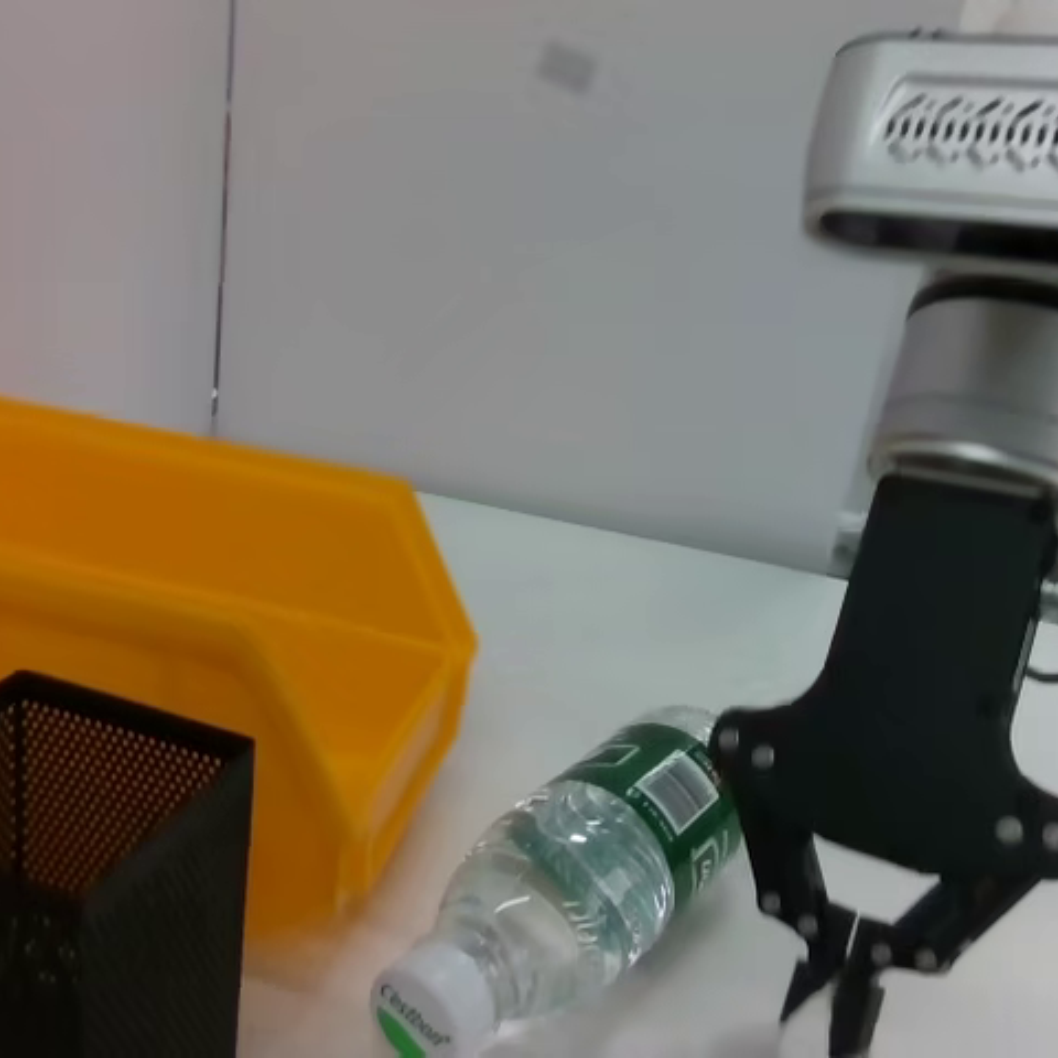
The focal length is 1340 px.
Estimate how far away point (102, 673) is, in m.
0.39
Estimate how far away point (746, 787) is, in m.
0.33
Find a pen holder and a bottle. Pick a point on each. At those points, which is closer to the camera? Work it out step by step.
Pen holder: pixel (25, 882), depth ≈ 27.4 cm
Bottle: pixel (576, 882), depth ≈ 39.4 cm
Comparison: 27.4 < 39.4
Answer: pen holder
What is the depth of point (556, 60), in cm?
74.3
